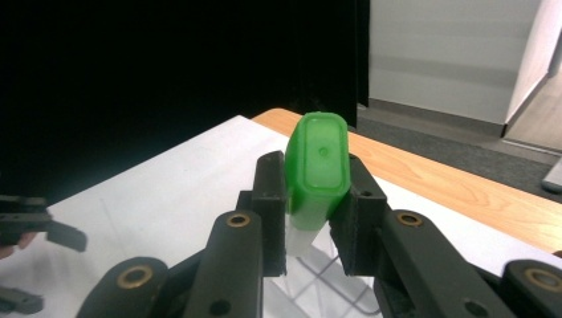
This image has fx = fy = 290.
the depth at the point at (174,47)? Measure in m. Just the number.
0.901

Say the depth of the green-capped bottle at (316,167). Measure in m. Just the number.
0.082

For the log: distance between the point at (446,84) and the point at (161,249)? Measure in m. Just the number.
1.534

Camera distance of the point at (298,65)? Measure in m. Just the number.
1.362

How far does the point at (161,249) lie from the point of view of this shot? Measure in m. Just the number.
0.343

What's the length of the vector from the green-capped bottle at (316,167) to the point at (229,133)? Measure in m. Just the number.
0.490

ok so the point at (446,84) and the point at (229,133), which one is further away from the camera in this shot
point at (446,84)

